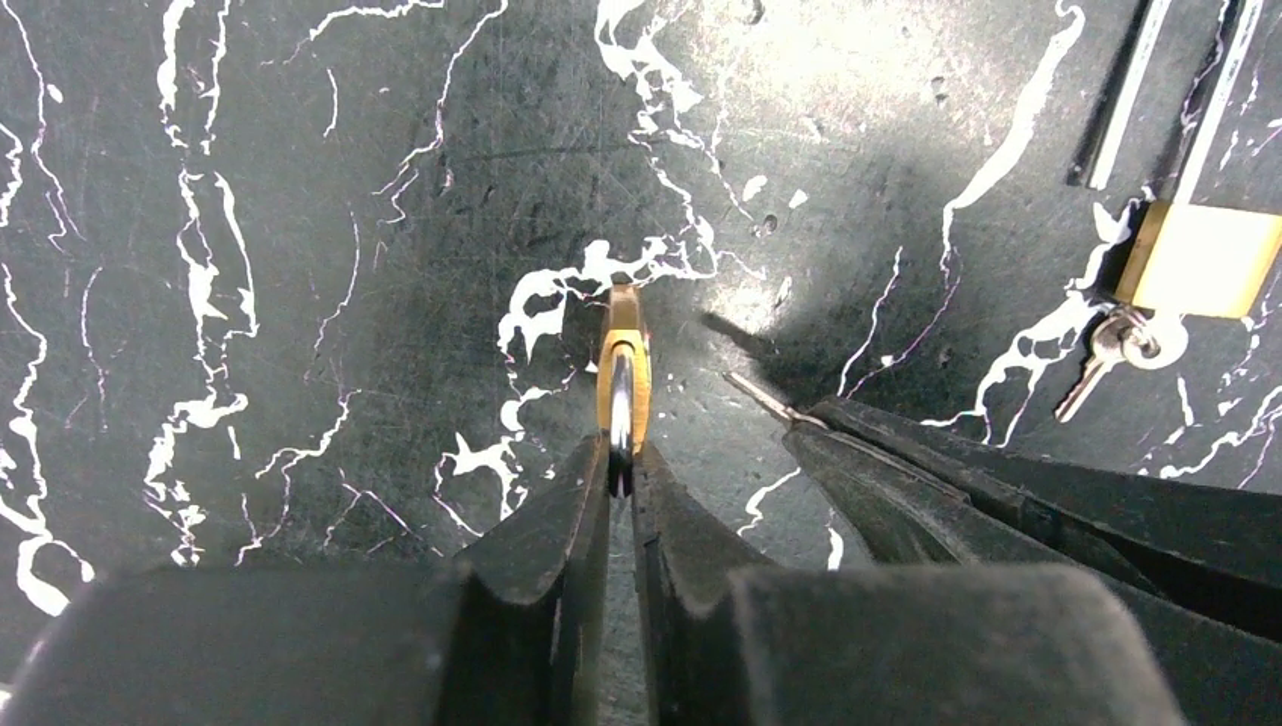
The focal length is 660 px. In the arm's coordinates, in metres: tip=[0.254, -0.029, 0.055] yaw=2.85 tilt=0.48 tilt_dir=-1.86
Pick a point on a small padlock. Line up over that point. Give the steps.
Small padlock: pixel (622, 371)
Spot straight below the gripper: (618, 446)
Gap right in the image ≈ 0.001 m
Gap up in the image ≈ 0.017 m
Image right, in the arm's axes = (cos(yaw), sin(yaw)) = (cos(2.85), sin(2.85)) = (-0.958, 0.287)
Image up, in the arm's axes = (-sin(yaw), cos(yaw)) = (-0.287, -0.958)
Move = gap right · image right + gap up · image up = 0.001 · (-0.958, 0.287) + 0.017 · (-0.287, -0.958) = (-0.006, -0.016) m
Target = tip + move = (0.254, -0.029) + (-0.006, -0.016) = (0.248, -0.045) m
Distance to move = √((-0.006)² + (-0.016)²) = 0.017 m
Lined up before moving (within 0.02 m)? 0.017 < 0.02, so yes
